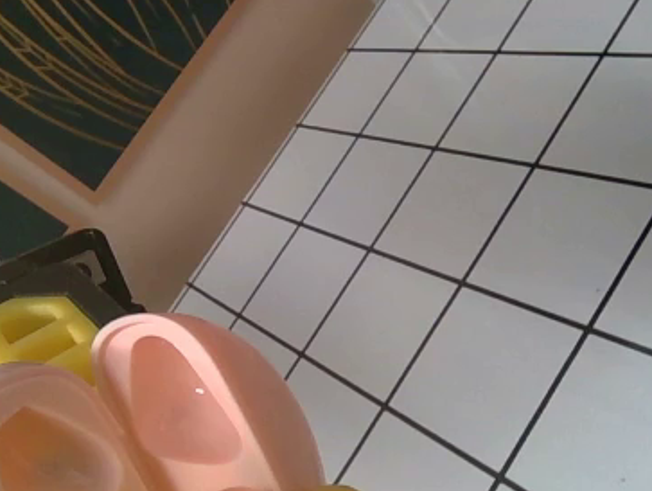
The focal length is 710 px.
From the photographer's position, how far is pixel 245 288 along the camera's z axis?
0.652 metres

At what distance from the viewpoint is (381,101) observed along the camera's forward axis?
2.227ft

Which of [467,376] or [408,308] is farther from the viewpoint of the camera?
[408,308]

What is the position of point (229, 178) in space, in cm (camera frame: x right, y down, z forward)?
(-10.7, -7.3, 78.4)

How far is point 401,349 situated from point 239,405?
42.4 cm

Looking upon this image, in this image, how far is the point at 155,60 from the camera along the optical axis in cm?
71.5

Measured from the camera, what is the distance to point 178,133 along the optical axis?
74.6 cm

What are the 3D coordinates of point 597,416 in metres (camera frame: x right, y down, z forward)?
(0.147, 0.093, 0.389)

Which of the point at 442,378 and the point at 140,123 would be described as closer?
the point at 442,378

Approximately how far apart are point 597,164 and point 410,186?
15.3cm

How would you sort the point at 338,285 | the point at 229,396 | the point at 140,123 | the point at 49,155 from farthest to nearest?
the point at 140,123 → the point at 49,155 → the point at 338,285 → the point at 229,396

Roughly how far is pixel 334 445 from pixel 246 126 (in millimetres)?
412

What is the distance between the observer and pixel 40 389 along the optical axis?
92 millimetres

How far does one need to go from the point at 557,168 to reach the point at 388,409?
0.665 ft

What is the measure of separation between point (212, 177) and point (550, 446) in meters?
0.490

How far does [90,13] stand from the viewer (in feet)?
2.198

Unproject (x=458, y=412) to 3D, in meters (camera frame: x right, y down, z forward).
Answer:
(0.082, 0.104, 0.442)

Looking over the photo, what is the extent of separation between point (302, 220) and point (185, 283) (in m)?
0.153

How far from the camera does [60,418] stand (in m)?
0.092

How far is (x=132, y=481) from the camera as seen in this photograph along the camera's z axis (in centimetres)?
9.2

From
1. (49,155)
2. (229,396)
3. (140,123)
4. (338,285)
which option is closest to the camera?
(229,396)

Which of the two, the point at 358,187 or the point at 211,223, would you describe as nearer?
the point at 358,187

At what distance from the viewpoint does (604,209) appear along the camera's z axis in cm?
45.9
